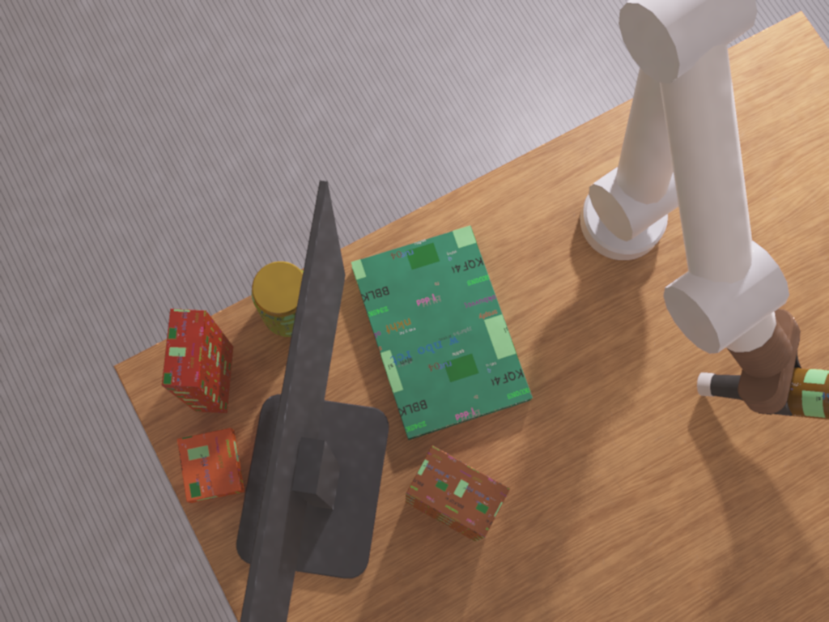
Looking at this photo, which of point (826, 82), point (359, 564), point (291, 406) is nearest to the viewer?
point (291, 406)

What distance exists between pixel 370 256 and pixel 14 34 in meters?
1.345

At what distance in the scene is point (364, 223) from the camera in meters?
2.158

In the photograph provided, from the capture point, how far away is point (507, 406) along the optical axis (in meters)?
1.331

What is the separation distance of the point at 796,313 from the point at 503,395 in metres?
0.420

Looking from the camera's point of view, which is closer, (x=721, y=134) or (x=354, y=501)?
(x=721, y=134)

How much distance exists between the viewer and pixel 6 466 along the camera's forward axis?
202.1 centimetres

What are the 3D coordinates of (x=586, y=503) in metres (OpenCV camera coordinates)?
(0.222, 0.249, 1.302)

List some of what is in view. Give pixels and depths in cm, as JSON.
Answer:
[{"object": "box", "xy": [197, 361], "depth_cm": 114.4}, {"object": "monitor", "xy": [310, 460], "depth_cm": 103.3}]

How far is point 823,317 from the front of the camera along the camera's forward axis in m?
1.368

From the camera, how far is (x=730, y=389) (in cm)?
128.5

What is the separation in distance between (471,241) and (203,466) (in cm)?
46.0

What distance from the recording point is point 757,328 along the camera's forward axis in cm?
107.7

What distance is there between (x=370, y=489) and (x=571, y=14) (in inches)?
55.30

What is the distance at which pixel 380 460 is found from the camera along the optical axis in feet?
4.274

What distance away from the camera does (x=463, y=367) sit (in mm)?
1322

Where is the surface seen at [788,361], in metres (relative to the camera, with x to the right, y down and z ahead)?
(0.427, 0.058, 1.151)

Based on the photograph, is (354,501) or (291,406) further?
(354,501)
